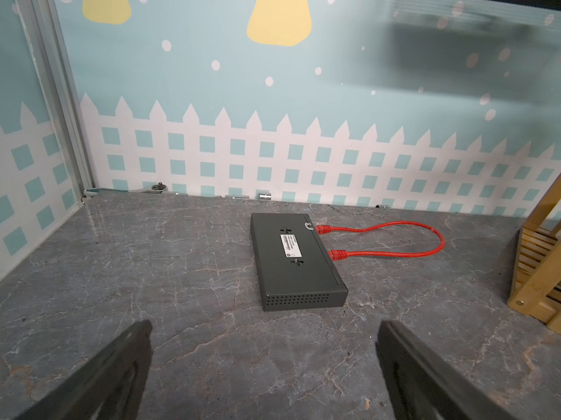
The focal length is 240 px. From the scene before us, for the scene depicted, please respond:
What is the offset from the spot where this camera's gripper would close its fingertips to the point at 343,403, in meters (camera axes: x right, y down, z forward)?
(0.061, 0.108, 0.114)

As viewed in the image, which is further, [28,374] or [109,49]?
[109,49]

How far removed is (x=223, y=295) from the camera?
277 mm

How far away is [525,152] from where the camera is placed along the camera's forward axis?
0.570 metres

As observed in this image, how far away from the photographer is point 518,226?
55.9 centimetres

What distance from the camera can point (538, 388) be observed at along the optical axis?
0.254 meters

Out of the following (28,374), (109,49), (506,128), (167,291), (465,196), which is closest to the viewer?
(28,374)

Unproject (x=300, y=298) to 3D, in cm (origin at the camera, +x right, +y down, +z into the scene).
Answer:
(2.1, 9.2, 26.9)

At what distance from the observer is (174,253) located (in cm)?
31.9

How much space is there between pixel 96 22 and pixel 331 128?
42.7cm

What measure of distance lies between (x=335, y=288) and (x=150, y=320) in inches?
8.03

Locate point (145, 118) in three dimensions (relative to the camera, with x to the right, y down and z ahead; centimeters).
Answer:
(-24.7, -15.7, 40.5)

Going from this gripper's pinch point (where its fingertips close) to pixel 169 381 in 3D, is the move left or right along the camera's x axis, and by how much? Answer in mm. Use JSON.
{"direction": "left", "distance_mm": 88}

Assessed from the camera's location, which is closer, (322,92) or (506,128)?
(322,92)

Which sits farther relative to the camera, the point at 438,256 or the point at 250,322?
the point at 438,256

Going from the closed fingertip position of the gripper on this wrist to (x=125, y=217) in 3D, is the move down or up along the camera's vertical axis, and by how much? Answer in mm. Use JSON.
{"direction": "up", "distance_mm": 36}

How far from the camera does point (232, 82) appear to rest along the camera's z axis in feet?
1.325

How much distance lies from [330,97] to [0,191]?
20.71 inches

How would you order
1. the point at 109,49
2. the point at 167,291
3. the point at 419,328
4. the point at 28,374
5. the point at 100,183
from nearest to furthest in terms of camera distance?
the point at 28,374 < the point at 167,291 < the point at 419,328 < the point at 109,49 < the point at 100,183

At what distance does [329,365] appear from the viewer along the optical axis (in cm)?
23.5

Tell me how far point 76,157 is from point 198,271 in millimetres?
329

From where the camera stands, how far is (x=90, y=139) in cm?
40.5

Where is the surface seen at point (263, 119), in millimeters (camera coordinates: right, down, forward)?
(-35, -162, 443)

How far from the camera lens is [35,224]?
0.343m

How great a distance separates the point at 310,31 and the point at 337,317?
1.342ft

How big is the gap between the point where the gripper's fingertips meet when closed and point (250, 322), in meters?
0.175

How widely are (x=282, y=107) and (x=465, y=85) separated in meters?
0.357
